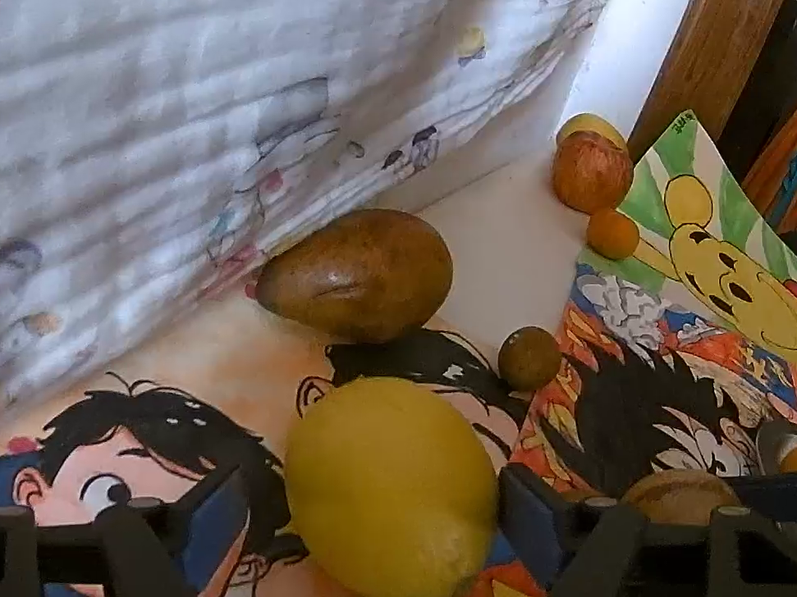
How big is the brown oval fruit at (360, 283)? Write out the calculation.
True size ≈ 6.4 cm
Edge pixels: (299, 322), (438, 234)
Size in pixels = sqrt((438 - 299)^2 + (322 - 234)^2) = 165 px
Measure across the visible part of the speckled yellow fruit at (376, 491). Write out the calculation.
True size ≈ 4.9 cm
Edge pixels: (287, 491), (496, 491)
Size in pixels = 496 - 287 = 209 px
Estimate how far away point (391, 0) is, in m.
0.15
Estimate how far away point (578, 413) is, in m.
0.25
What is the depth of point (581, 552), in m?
0.08
